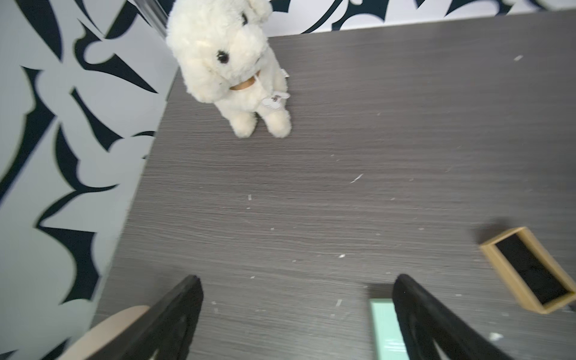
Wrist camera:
Taking leftward in the camera view as positive, is the sideways position of the white plush dog minus that of the gripper negative or positive?
positive
The tan box at [508, 259] would end up on which side, left or right, if the picture were turned through 360°?
right
